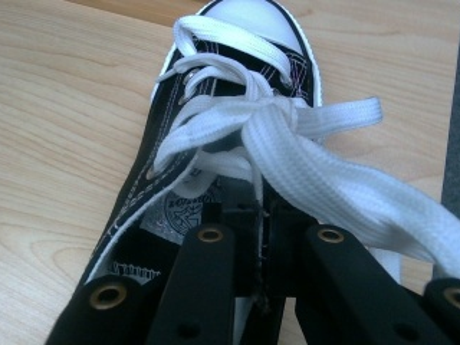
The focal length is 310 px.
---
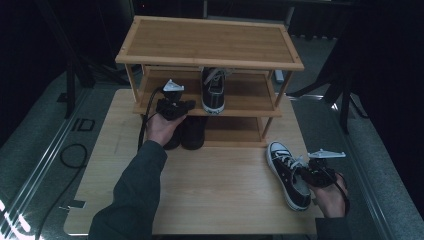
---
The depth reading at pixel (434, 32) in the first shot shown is 233mm.
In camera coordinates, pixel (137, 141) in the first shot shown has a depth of 199mm.
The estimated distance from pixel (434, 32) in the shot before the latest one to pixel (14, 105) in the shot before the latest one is 304mm.
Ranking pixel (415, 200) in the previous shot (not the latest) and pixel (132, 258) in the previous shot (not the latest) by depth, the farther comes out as pixel (132, 258) in the previous shot (not the latest).
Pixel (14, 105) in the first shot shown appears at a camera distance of 208mm.
